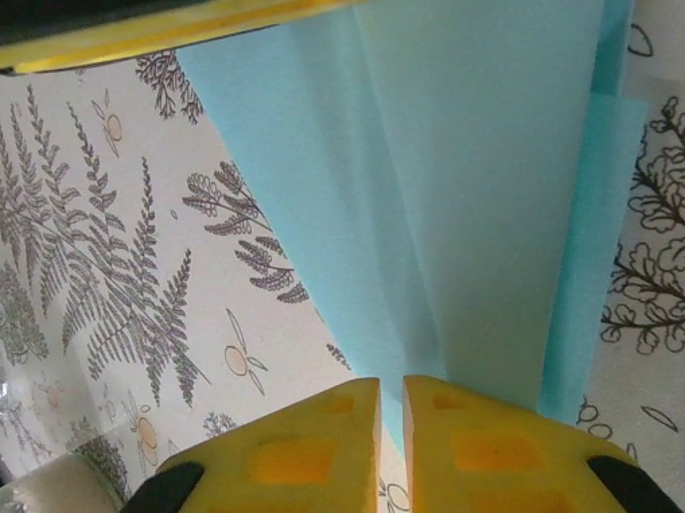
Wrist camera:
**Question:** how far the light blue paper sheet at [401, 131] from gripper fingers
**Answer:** Approximately 4.8 cm.

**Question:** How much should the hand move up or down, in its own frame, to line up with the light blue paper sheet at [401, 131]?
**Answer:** Up by 4.5 cm.

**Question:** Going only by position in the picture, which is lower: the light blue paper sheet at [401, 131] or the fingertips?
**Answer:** The fingertips.

